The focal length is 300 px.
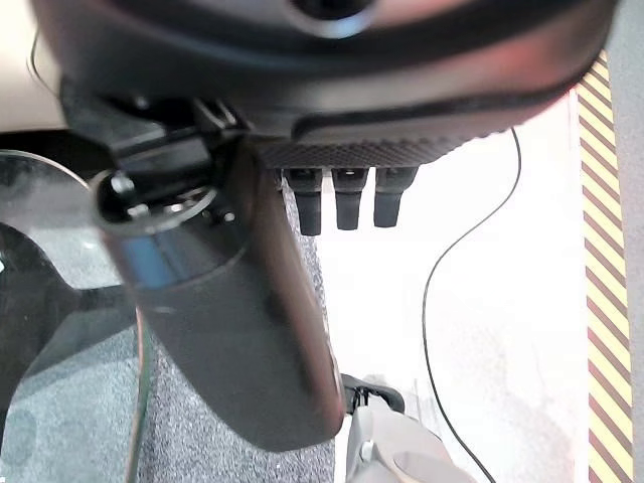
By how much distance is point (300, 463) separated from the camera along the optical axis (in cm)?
55.4

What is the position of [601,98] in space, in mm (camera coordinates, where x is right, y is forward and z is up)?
(690, 732, 372)

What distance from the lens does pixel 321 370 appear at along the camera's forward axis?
8.0 cm

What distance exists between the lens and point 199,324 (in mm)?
60

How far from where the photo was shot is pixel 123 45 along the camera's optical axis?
40 mm

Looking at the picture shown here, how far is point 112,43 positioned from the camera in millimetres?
39

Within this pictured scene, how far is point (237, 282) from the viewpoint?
0.189ft

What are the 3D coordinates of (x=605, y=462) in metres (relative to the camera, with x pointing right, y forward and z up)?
(0.529, 0.543, -0.395)

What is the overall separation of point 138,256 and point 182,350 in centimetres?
2.3

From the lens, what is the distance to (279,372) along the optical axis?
72 millimetres

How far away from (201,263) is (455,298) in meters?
0.676

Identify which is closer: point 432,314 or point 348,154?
point 348,154

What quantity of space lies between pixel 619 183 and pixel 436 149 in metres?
0.887

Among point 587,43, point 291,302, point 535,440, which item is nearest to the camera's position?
point 587,43

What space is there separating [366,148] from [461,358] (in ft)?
2.161

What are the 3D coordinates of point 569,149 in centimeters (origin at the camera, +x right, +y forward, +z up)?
(58.0, 70.2, 23.4)

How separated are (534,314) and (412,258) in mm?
274

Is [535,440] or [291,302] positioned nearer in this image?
[291,302]

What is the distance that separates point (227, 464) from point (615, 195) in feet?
3.210

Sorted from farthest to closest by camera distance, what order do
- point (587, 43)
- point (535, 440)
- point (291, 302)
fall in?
point (535, 440) → point (291, 302) → point (587, 43)

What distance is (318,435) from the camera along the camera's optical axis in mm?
90

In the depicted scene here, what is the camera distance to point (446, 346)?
62.6 centimetres

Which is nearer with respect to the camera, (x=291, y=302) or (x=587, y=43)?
(x=587, y=43)
